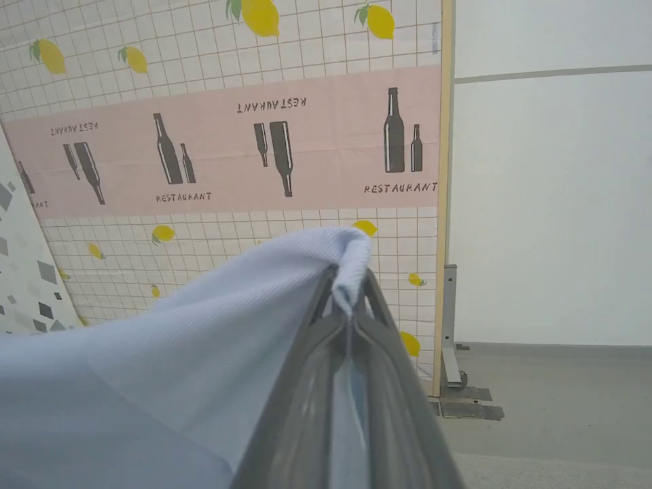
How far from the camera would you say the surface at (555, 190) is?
~806 millimeters.
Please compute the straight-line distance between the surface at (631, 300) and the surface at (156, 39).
~1343 millimeters.
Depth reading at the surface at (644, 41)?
~642 millimeters.
